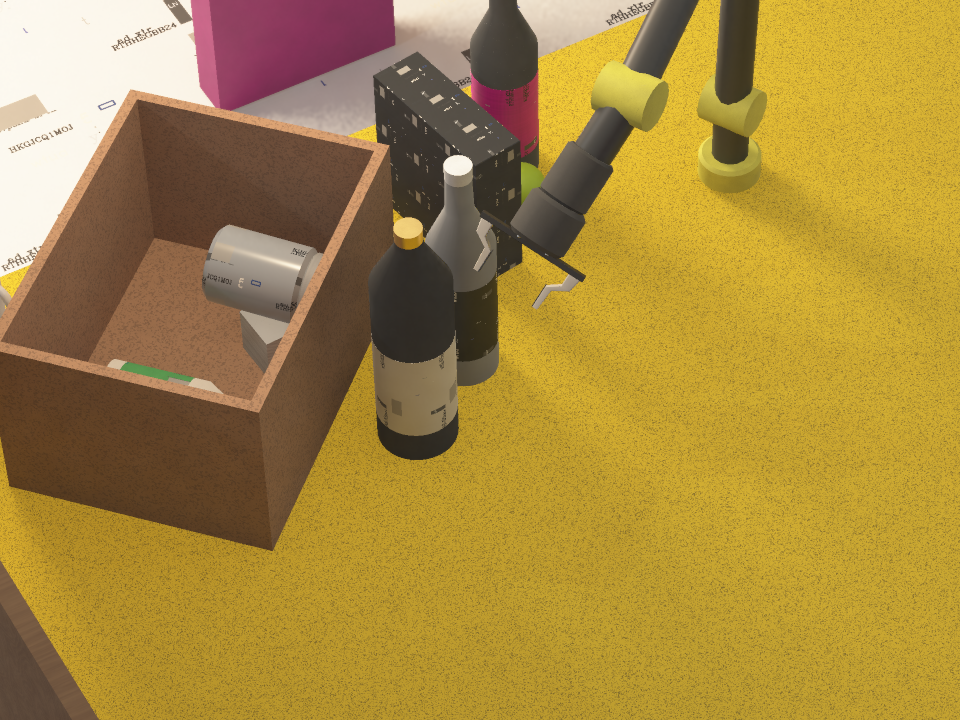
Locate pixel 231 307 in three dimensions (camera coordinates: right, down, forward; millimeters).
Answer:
(-269, -57, 3828)

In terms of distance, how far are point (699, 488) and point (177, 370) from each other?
592mm

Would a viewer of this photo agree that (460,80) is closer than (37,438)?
No

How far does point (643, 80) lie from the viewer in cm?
356.1

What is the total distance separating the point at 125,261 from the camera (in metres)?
3.93

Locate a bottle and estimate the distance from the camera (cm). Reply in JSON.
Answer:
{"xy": [413, 347], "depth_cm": 365.0}

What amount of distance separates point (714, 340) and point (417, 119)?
40.7 centimetres

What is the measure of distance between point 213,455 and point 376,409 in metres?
0.23

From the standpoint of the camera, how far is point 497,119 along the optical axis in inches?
156.81

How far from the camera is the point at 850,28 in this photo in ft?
13.86

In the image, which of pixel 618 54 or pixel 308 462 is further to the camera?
pixel 618 54

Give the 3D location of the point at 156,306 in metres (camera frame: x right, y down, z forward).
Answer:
(-0.361, -0.060, 3.938)

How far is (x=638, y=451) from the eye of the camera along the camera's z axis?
12.419 feet

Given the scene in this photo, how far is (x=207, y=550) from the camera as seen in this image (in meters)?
3.71

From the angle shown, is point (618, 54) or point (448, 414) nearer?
point (448, 414)

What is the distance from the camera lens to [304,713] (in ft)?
11.68

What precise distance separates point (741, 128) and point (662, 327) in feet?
0.81

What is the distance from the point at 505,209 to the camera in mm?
3893
